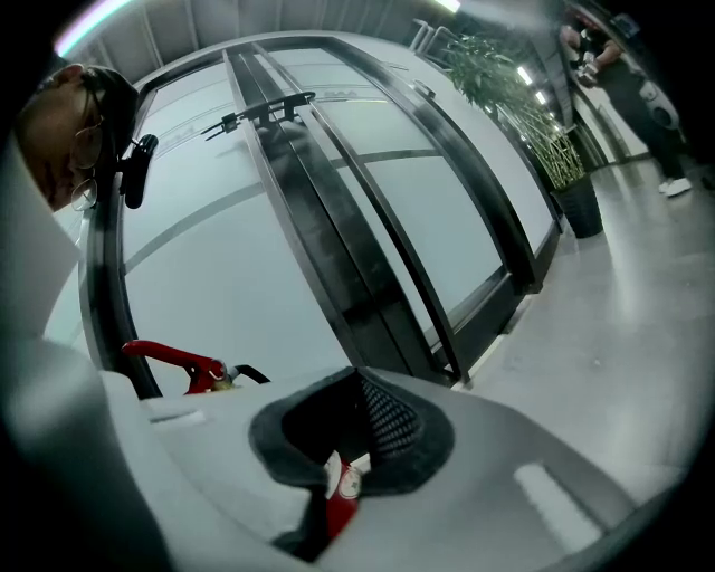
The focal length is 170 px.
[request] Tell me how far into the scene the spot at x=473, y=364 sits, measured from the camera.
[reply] 0.511 meters
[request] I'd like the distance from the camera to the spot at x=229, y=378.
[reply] 0.146 meters
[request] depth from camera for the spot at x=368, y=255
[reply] 0.474 meters
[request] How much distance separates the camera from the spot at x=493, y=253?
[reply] 0.664 meters
